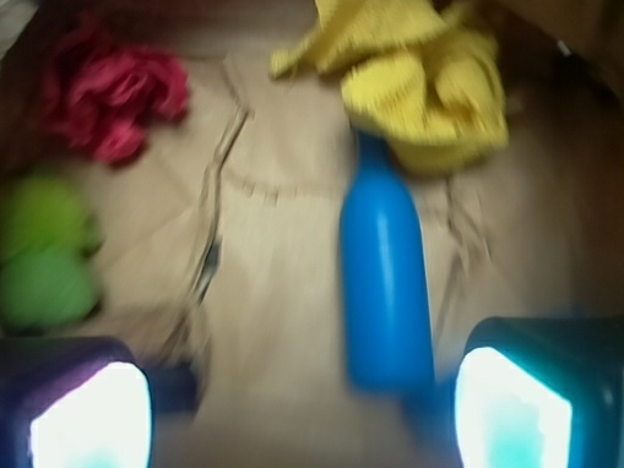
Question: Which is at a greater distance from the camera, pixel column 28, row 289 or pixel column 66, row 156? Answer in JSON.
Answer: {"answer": "pixel column 66, row 156"}

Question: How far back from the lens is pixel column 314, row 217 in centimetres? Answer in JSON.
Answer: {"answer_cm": 18.1}

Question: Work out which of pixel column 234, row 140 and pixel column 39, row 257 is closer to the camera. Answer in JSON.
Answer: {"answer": "pixel column 39, row 257"}

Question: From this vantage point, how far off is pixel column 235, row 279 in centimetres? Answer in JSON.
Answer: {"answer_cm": 17.5}

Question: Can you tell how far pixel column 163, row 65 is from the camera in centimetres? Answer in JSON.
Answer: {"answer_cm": 16.7}

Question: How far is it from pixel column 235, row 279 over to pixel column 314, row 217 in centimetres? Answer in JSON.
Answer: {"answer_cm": 4.4}

